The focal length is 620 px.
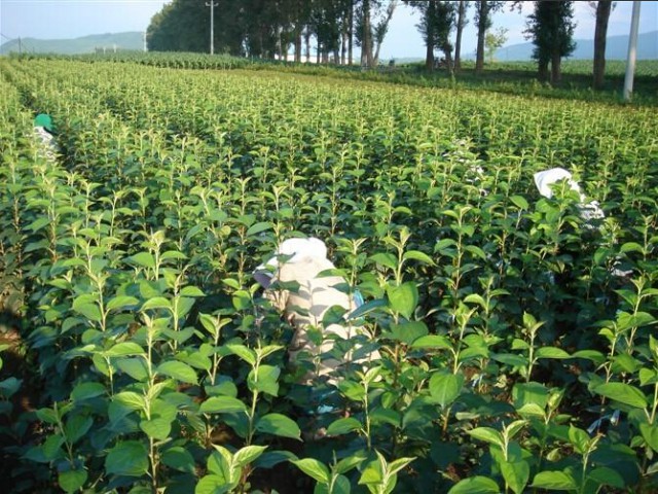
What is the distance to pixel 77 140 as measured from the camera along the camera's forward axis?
25.8 ft

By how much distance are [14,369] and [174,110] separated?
24.0 feet

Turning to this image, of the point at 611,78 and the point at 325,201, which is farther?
the point at 611,78

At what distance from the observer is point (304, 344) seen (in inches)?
130

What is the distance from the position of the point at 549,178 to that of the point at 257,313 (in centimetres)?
331

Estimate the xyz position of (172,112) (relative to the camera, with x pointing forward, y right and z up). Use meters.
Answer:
(10.66, -2.68, 2.29)

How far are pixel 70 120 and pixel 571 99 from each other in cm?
1578

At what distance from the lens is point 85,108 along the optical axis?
10.2m

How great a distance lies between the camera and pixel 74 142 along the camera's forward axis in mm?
7809

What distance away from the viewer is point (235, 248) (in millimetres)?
3844

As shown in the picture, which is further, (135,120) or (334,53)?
(334,53)

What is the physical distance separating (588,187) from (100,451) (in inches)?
173

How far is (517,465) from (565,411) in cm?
243

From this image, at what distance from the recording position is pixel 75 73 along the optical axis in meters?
21.3

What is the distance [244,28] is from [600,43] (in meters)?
49.2

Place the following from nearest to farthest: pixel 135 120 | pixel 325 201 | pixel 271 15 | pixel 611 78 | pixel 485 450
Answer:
1. pixel 485 450
2. pixel 325 201
3. pixel 135 120
4. pixel 611 78
5. pixel 271 15

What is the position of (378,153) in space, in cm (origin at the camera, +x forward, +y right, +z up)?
(723, 58, 108)

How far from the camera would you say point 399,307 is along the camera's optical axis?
6.70 ft

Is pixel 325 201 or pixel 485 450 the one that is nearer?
pixel 485 450

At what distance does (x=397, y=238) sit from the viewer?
4.53 metres

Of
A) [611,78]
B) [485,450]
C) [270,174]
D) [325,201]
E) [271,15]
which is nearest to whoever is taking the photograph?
[485,450]

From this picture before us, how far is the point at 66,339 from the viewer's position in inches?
130

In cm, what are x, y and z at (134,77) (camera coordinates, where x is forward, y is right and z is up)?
(1928, -603, 523)
